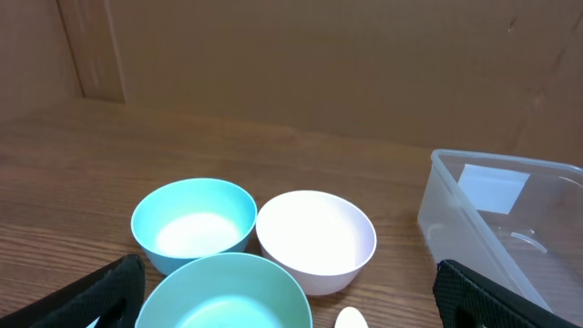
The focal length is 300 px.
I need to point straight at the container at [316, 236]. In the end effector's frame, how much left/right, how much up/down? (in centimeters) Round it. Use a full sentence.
Move the gripper 3 centimeters to the right and 15 centimeters down.
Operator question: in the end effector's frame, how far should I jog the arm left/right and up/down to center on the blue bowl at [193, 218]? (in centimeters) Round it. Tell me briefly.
You'd move 12 centimeters to the left and 14 centimeters down.
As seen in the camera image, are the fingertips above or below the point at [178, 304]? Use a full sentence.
The fingertips appear above the point at [178, 304] in the camera image.
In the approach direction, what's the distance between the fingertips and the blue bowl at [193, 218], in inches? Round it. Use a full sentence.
Ignoring sideways offset, the blue bowl at [193, 218] is ahead of the fingertips along the tool axis by 8 inches.
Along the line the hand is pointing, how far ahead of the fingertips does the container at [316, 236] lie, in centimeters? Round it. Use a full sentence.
The fingertips would draw level with the container at [316, 236] after a forward move of 20 centimeters.
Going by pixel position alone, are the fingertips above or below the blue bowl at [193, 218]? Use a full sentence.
The fingertips appear below the blue bowl at [193, 218] in the frame.
